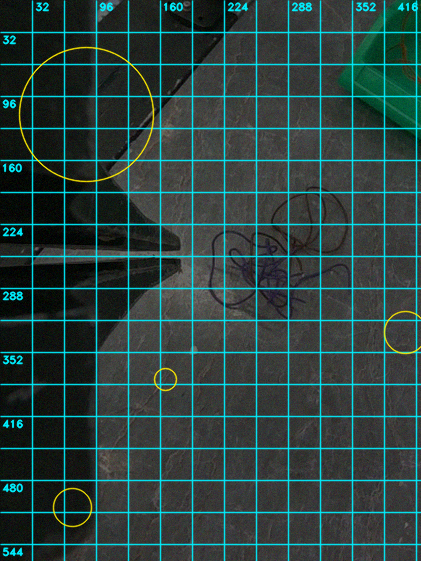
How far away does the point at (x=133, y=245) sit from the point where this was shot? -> 4.0 inches
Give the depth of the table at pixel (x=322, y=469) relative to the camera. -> 11.7 inches
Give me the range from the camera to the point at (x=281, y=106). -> 16.1 inches
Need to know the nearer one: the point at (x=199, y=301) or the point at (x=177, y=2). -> the point at (x=199, y=301)
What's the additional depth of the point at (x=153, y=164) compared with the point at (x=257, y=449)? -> 2.9 inches
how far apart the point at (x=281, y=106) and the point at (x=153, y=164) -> 5.9 inches
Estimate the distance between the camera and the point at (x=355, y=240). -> 14.3 inches
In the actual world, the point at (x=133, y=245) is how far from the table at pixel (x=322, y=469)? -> 10.4 inches
